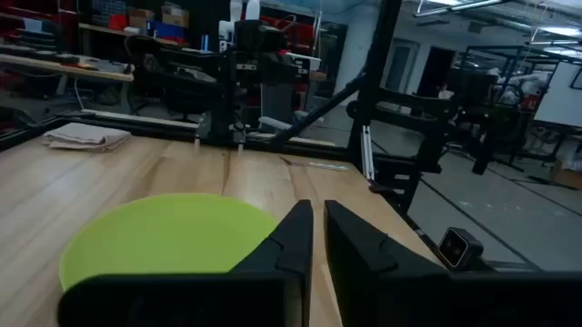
Which one is closer to the lens, the spot at [297, 194] or the spot at [38, 23], in this image? The spot at [297, 194]
Check if the spot at [300, 235] is closer to camera than the spot at [497, 222]. Write 1 for yes and 0 for no. 1
checking depth order, the spot at [517, 245] or the spot at [90, 104] nearer the camera? The spot at [517, 245]
Can you tell how far the spot at [14, 97] is from the camera? Give it in m. No need to be exact. 3.3 m
How far apart are the spot at [497, 222] and the spot at [300, 235] in real space, point to point? Give it in m. No need to be exact. 3.1 m
How far would I have to move to get from the spot at [517, 245] to the spot at [297, 194] in a straight line? Give it in m. No need to be exact. 2.4 m
